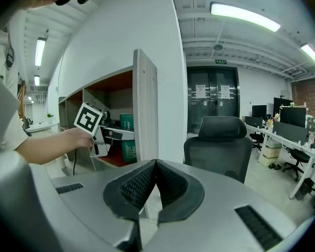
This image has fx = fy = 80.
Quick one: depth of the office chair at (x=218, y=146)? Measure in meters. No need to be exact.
0.52 m
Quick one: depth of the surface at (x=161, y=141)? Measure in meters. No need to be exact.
0.33 m
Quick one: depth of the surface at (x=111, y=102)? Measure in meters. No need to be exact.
0.37 m
